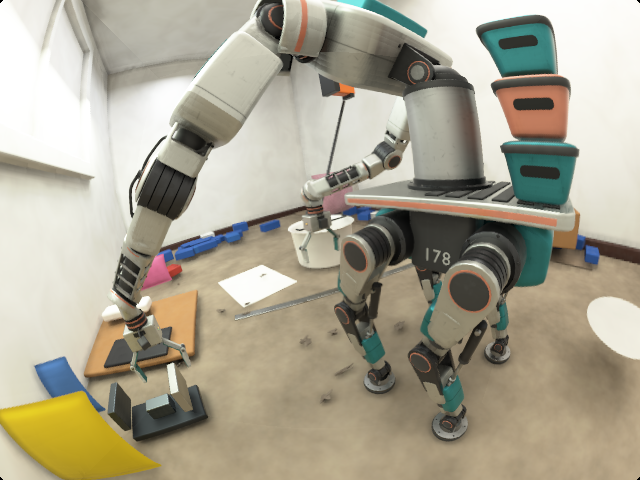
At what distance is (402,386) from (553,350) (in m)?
0.579

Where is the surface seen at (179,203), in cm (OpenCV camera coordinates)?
(-21.9, -5.7, 32.8)

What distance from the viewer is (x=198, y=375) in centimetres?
72.2

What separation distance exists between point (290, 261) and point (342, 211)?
1296mm

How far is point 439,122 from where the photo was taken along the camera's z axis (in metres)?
0.370

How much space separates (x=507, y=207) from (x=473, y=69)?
1889 millimetres

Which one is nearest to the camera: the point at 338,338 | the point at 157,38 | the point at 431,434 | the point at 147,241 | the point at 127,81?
the point at 147,241

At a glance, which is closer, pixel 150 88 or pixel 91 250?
pixel 91 250

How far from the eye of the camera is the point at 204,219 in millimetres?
2905

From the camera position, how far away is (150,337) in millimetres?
469

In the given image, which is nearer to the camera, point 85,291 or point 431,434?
point 431,434

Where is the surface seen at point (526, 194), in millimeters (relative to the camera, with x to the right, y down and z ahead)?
(284, -62, 239)

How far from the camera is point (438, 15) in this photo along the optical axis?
4.019 ft

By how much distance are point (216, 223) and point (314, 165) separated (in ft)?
5.337

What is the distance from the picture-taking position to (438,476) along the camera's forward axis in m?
0.298

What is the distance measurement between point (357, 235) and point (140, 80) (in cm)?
351.1

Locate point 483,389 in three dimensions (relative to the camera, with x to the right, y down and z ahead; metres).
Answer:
(0.476, 0.436, 0.487)

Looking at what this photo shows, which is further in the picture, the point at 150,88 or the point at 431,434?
the point at 150,88

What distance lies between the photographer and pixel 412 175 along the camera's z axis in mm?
2147

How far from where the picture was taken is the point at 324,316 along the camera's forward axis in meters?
1.027

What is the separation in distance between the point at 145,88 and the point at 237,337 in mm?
3227

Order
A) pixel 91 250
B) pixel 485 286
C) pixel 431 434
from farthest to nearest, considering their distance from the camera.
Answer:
pixel 91 250 → pixel 431 434 → pixel 485 286

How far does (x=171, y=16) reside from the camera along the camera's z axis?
4.218 ft
